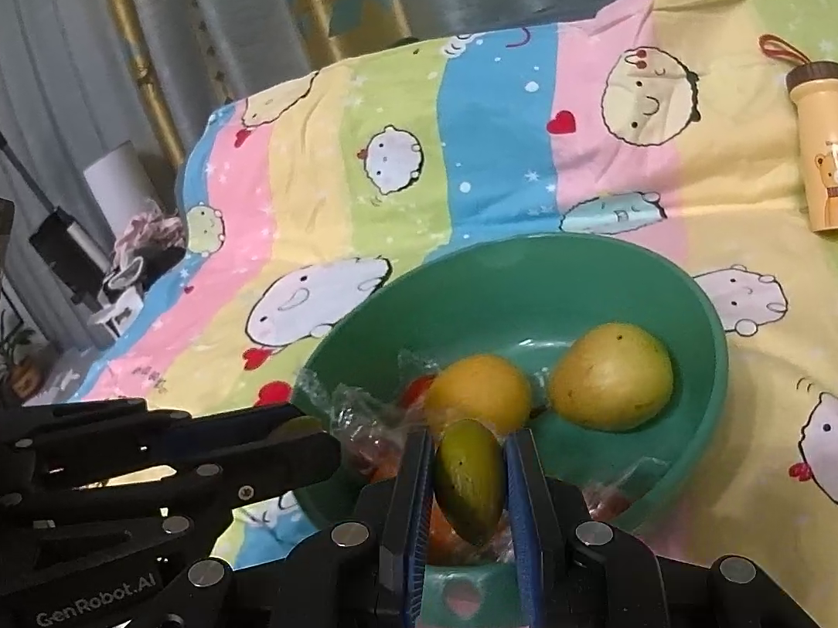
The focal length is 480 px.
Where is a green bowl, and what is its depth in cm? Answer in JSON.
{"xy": [625, 272], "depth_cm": 24.8}
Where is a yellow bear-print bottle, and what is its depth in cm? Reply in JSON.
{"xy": [833, 160], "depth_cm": 27.4}
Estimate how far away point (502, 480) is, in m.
0.111
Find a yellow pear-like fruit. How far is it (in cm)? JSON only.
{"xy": [609, 388], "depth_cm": 22.0}
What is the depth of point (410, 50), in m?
0.485
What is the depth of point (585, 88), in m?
0.402
